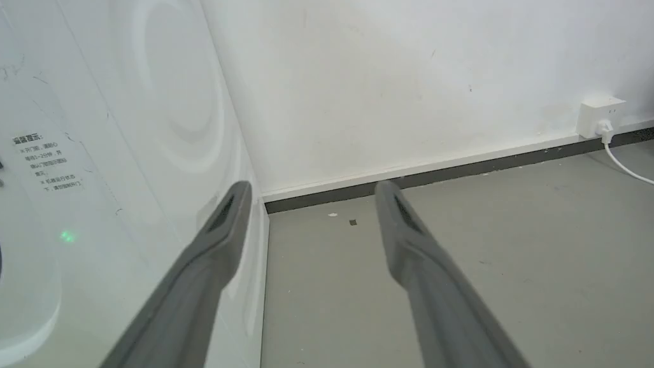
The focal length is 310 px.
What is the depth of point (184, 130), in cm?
40.9
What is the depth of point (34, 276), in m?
0.309
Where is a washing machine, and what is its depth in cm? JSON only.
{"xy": [76, 158], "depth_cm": 22.4}
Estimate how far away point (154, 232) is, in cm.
29.1
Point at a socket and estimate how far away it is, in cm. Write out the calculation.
Location: (599, 107)
Endpoints: (579, 113), (619, 122)
Size in the image = √((619 − 579)² + (122 − 113)²) = 41 px
True size ≈ 9.6 cm
Distance = focal length × true size ÷ size in the image = 310 × 9.6 ÷ 41 = 72.6 cm
